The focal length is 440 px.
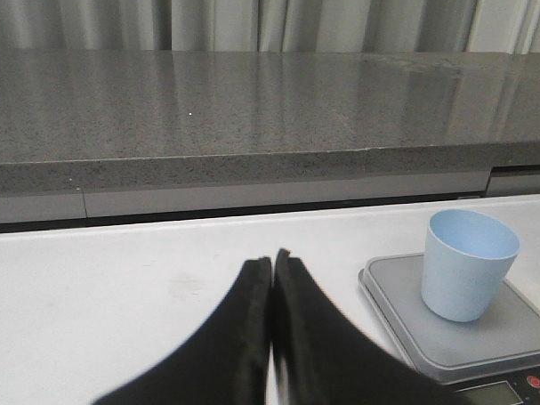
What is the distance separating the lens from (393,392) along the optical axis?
63mm

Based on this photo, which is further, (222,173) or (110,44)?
(110,44)

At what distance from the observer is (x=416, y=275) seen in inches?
18.01

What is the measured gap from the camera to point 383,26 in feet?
3.871

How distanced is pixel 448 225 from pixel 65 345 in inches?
14.58

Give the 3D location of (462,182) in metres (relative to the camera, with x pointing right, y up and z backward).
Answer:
(0.295, 0.030, -0.671)

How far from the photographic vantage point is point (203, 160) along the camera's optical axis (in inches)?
21.68

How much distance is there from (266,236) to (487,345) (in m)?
0.279

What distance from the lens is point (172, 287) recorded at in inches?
19.04

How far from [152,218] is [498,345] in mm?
422

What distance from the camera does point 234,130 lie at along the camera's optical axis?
0.623 meters

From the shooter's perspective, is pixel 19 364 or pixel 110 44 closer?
pixel 19 364

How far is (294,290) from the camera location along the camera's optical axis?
0.101 meters

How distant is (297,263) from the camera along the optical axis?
11.7 centimetres

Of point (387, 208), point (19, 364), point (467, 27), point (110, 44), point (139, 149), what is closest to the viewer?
point (19, 364)

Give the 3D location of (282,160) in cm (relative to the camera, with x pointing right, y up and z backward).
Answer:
(1.6, 5.5, -57.1)

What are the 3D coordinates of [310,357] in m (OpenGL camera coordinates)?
(0.007, -0.025, -0.072)

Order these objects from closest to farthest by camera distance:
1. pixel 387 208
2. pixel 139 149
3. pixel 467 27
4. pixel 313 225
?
pixel 139 149 < pixel 313 225 < pixel 387 208 < pixel 467 27

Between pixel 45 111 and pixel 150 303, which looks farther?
pixel 45 111

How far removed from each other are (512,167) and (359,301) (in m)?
0.387

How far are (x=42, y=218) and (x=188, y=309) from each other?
9.73 inches

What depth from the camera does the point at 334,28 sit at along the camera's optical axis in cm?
114.2

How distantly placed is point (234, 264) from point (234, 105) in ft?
1.017
